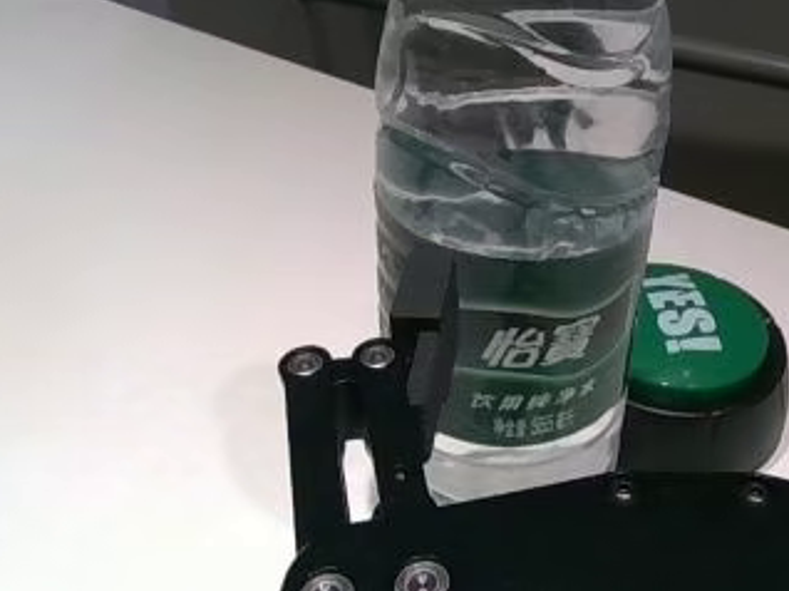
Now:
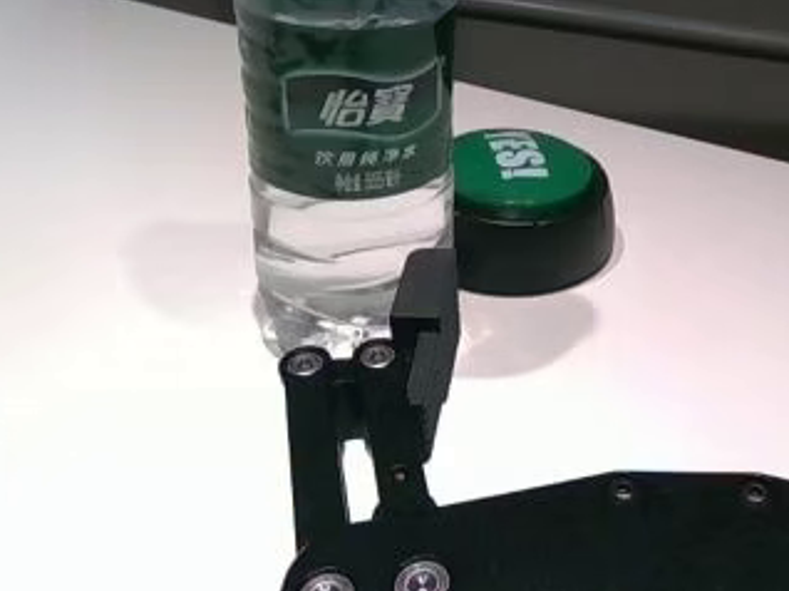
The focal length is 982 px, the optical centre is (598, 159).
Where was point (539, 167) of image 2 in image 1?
[710, 335]
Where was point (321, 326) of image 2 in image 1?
hidden
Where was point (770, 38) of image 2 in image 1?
out of view
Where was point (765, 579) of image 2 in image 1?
on the gripper
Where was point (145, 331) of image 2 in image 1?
[244, 537]
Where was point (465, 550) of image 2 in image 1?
on the gripper
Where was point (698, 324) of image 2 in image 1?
out of view
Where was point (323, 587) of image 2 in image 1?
on the gripper
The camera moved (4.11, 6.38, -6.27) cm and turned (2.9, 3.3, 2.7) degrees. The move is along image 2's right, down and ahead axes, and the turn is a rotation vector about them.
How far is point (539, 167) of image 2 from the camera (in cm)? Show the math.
Same point in image 1: (710, 335)
Lens distortion: small
With the camera's turn undone = (710, 335) rotated by (-2.9, -3.3, -2.7) degrees = (663, 382)
Disparity in y = 382 - 167 = 215 px
Pixels from centre = 382 - 159 = 223 px
Depth = (focal length * move down - pixels from centre * move ahead) / disparity = (982 * 6.38 - 223 * (-6.27)) / 215 = (6265.16 - (-1398.21)) / 215 = 7663.37 / 215 = 35.6 cm
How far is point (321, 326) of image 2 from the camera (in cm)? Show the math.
Same point in image 1: hidden, so can't triangulate
Depth by eye ≈ 28.6 cm
